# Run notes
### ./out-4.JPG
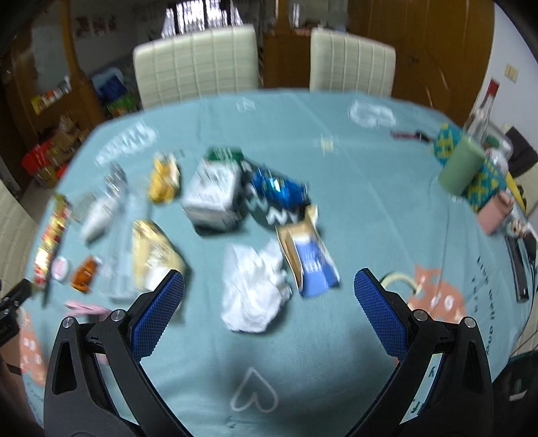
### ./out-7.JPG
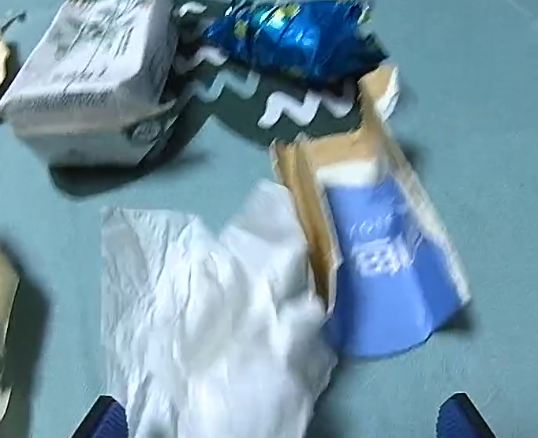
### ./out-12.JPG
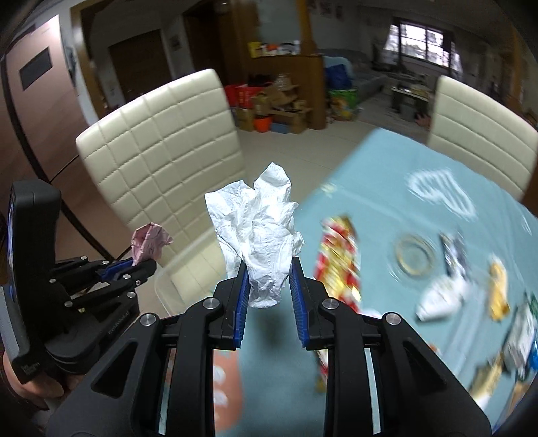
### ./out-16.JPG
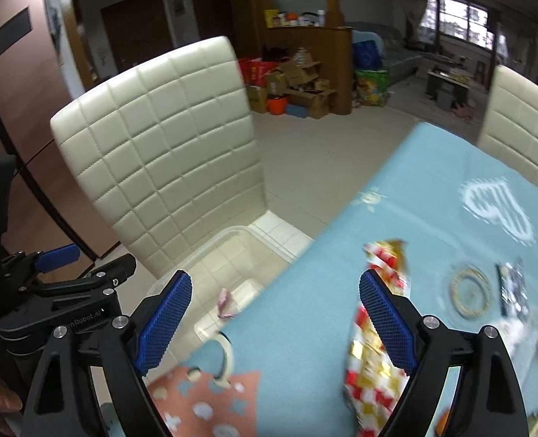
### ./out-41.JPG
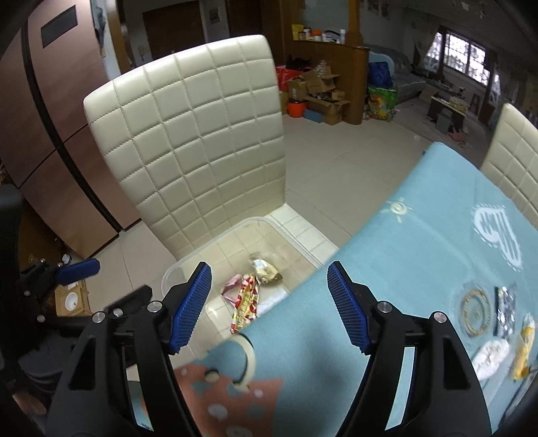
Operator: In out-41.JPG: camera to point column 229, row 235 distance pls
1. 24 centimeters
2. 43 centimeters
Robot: 2.
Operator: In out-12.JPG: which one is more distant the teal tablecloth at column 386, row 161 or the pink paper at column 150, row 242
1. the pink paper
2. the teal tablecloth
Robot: 2.
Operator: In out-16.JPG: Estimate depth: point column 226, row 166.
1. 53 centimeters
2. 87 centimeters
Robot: 1.
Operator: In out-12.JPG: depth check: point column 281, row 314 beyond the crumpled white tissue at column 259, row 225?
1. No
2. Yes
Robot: 2.
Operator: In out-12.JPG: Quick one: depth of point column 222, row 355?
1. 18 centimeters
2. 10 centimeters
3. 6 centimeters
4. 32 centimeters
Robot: 1.
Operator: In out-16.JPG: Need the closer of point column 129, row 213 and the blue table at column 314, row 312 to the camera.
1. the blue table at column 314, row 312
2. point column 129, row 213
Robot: 1.
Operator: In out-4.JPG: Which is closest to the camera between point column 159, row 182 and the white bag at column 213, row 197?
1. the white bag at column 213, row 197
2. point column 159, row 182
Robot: 1.
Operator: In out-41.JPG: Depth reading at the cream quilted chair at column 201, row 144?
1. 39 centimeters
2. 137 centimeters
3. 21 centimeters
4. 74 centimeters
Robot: 1.
